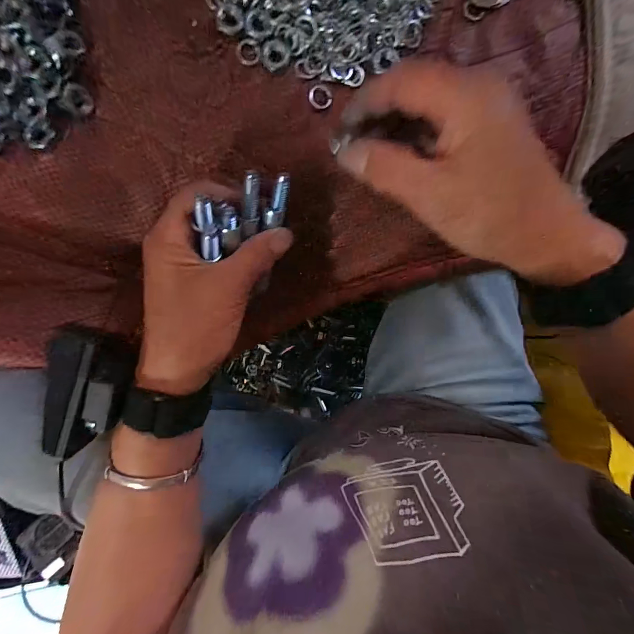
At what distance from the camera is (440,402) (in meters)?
0.342

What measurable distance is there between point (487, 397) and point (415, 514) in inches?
6.86

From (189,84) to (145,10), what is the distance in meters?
0.046

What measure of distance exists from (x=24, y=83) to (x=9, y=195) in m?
0.062

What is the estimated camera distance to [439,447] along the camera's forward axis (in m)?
0.327

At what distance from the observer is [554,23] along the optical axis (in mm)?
229

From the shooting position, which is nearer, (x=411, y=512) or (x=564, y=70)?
(x=411, y=512)

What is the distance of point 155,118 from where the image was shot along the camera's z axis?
0.692 feet

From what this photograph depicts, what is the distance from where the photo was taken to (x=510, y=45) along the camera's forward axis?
9.04 inches

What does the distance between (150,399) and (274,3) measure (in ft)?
0.793

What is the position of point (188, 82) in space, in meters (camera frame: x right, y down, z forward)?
(-0.077, -0.142, 0.210)

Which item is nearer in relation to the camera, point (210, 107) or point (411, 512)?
point (411, 512)

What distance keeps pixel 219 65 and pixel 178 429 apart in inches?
8.70

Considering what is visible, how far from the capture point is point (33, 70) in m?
0.191

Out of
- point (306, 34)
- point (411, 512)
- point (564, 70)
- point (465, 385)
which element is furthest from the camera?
point (465, 385)

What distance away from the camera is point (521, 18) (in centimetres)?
22.9

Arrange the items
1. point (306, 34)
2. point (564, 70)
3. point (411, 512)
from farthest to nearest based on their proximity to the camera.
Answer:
point (564, 70)
point (306, 34)
point (411, 512)

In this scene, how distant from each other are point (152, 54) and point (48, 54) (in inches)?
2.12

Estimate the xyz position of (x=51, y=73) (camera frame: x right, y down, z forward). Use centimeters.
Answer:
(-14.8, -13.6, 19.4)

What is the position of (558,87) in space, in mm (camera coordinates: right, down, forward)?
(165, -157, 237)

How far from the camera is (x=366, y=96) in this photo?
0.573ft

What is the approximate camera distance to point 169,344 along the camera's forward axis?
192mm

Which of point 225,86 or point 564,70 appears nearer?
point 225,86
